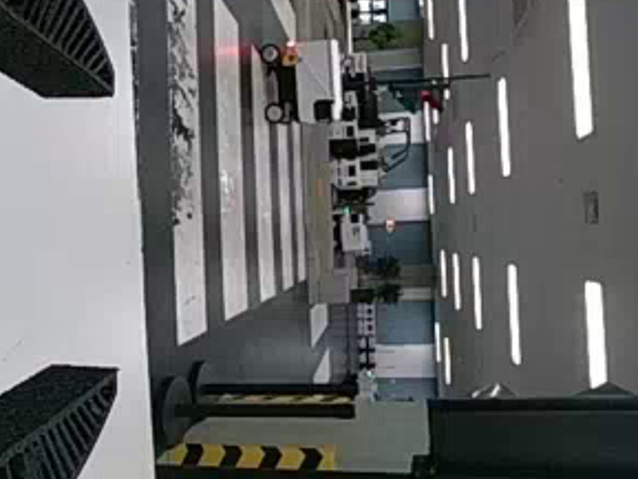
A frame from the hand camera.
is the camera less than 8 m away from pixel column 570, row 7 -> Yes.
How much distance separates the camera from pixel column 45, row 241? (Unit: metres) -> ~0.422 m.
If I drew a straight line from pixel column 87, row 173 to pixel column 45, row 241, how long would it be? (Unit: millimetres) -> ~98 mm.
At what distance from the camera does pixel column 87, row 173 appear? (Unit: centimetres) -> ~48.8 cm.
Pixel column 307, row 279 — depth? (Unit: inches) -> ~260.3 in.
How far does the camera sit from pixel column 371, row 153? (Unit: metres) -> ~9.357 m.
